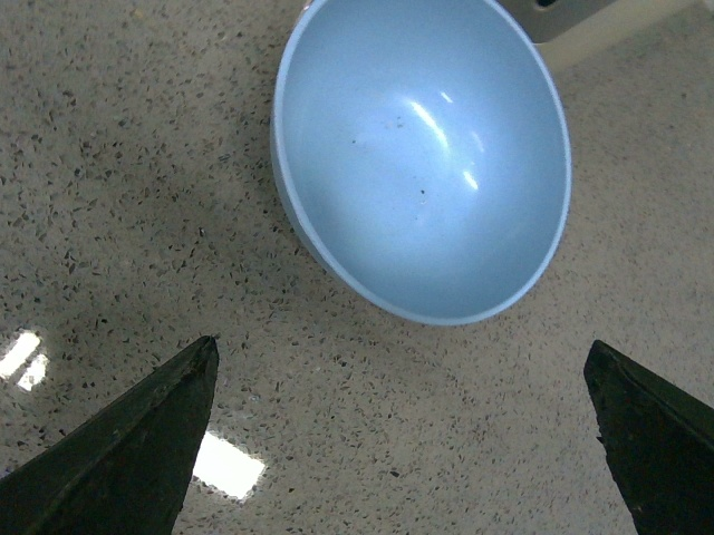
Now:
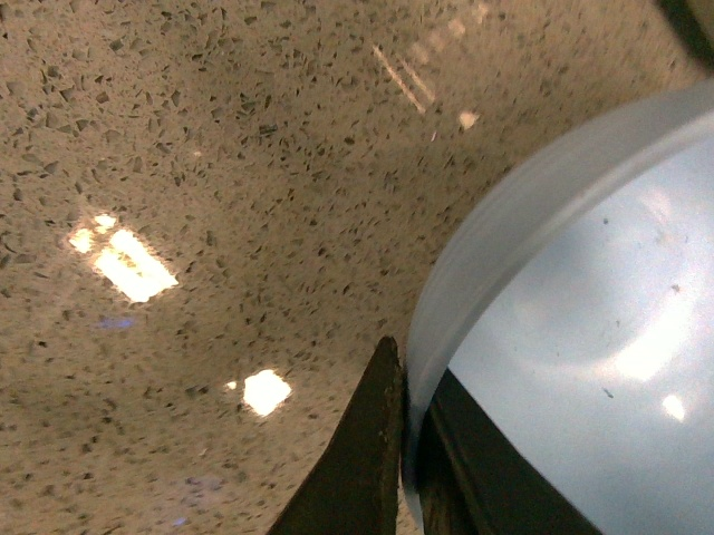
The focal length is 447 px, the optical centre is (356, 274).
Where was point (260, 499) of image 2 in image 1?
[272, 411]
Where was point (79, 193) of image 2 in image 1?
[113, 219]
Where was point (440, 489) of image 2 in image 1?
on the gripper
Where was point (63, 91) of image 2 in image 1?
[93, 158]
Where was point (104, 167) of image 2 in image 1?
[126, 200]
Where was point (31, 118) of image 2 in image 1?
[76, 177]
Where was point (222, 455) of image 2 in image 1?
[240, 381]
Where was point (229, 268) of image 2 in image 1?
[218, 251]
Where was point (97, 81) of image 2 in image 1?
[113, 149]
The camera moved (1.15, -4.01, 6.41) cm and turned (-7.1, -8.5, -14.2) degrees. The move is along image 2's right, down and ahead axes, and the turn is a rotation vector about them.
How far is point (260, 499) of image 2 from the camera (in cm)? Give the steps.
Match in image 1: (272, 411)
Lens distortion: small
Corrected for the turn = (272, 411) rotated by (7.1, 8.5, 14.2) degrees = (317, 335)
Disparity in y = 335 - 499 = -164 px
Pixels from centre = 335 - 274 = 61 px
Depth = (focal length * move down - pixels from centre * move ahead) / disparity = (447 * (-4.01) - 61 * 6.41) / (-164) = (-1792.47 - 391.01) / (-164) = -2183.48 / (-164) = 13.3 cm
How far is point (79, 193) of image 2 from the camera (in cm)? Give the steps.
Match in image 1: (113, 219)
Lens distortion: small
Corrected for the turn = (113, 219) rotated by (7.1, 8.5, 14.2) degrees = (213, 119)
Disparity in x = 213 - 79 = 134 px
Pixels from centre = 213 - 356 = -143 px
Depth = (focal length * move right - pixels from centre * move ahead) / disparity = (447 * 1.15 - (-143) * 6.41) / 134 = (514.05 - (-916.63)) / 134 = 1430.68 / 134 = 10.7 cm
